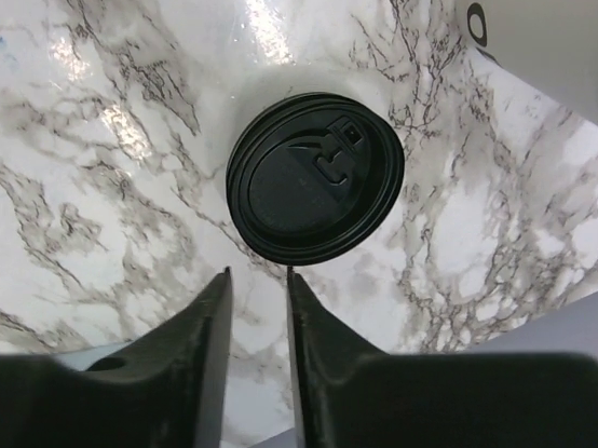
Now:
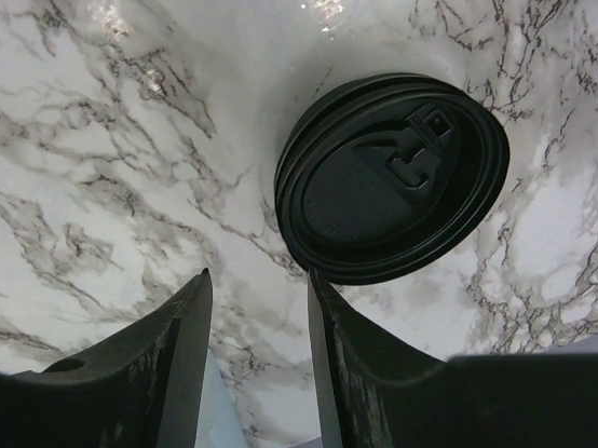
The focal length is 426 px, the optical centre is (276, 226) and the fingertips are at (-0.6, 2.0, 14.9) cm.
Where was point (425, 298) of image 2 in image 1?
[364, 291]
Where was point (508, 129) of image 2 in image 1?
[423, 143]
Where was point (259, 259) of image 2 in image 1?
[226, 246]
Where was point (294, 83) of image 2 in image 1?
[263, 96]
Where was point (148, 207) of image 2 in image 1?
[137, 193]
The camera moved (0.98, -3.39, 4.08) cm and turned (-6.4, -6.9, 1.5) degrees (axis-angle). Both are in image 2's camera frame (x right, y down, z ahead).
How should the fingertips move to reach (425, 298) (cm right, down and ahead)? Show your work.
In image 1: (364, 291)
Lens distortion: small
Corrected for the turn = (364, 291) rotated by (6.4, 6.9, -1.5) degrees = (419, 241)
Shift in y = 241 − 298 = -57 px
Pixels from centre = 241 − 226 = 15 px
Depth = (focal length × move down − pixels from centre × move ahead) / shift = (426 × (-3.39) − 15 × 4.08) / (-57) = (-1444.14 − 61.2) / (-57) = -1505.34 / (-57) = 26.4 cm
Right of the camera = (x − centre x) × depth / focal length = (425 − 276) × 26.4 / 426 = 9.2 cm
Down from the camera = (y − centre y) × depth / focal length = (298 − 226) × 26.4 / 426 = 4.5 cm
From the fingertips = (right, down, depth) − fingertips = (9.2, 4.5, 26.4) − (-0.6, 2.0, 14.9) = (9.8, 2.5, 11.5) cm
Is that point where the fingertips would close? no
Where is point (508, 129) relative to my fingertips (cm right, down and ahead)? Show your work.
In image 1: (423, 143)
Lens distortion: small
Corrected for the turn = (423, 143) rotated by (6.4, 6.9, -1.5) degrees = (486, 82)
Shift in y = 82 − 129 = -47 px
Pixels from centre = 82 − 226 = -144 px
Depth = (focal length × move down − pixels from centre × move ahead) / shift = (426 × (-3.39) − (-144) × 4.08) / (-47) = (-1444.14 − (-587.52)) / (-47) = -856.62 / (-47) = 18.2 cm
Right of the camera ≈ 10.1 cm
Down from the camera ≈ -4.2 cm
From the fingertips = (right, down, depth) − fingertips = (10.1, -4.2, 18.2) − (-0.6, 2.0, 14.9) = (10.7, -6.2, 3.3) cm
Is that point where the fingertips would close? no
